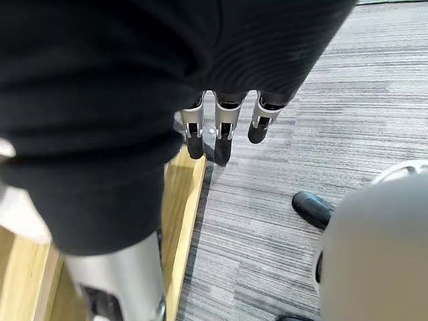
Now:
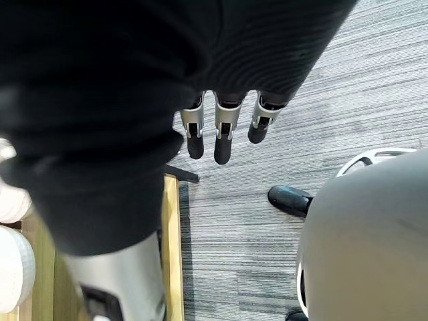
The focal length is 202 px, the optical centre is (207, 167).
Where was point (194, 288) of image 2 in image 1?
[195, 265]
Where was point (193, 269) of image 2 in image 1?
[198, 247]
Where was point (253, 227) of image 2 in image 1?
[268, 225]
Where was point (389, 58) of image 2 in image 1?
out of view
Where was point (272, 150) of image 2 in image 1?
[310, 155]
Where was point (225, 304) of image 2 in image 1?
[221, 289]
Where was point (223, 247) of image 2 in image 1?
[232, 235]
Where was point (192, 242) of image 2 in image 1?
[204, 222]
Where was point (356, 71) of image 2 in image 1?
[425, 96]
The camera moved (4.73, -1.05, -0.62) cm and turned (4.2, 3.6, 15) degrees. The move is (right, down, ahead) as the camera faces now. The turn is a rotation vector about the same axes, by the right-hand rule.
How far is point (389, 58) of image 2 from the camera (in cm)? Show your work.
In image 1: out of view, so can't triangulate
Depth by eye ≈ 49.6 cm
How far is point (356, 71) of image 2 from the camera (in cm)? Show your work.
In image 1: (425, 96)
Lens distortion: too large to triangulate
Depth by eye ≈ 52.1 cm
